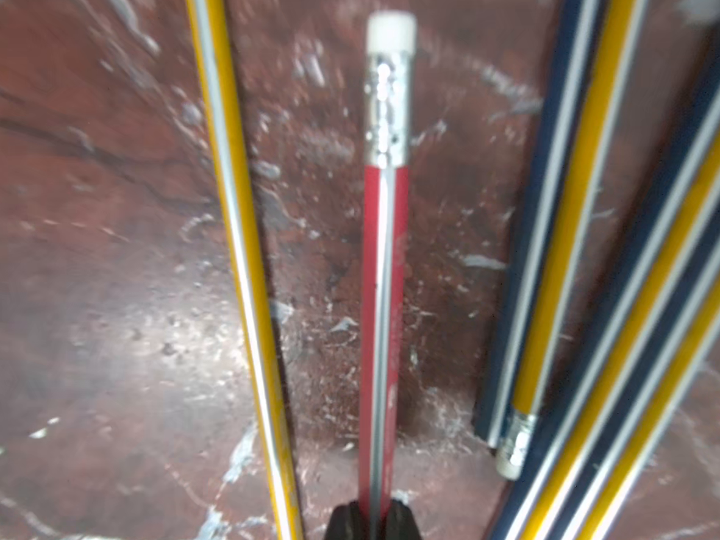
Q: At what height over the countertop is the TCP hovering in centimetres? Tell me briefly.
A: I'd estimate 2.4 cm.
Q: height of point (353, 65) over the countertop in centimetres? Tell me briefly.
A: Its height is 0.0 cm.
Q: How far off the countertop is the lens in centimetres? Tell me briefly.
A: The camera is at 10.1 cm.
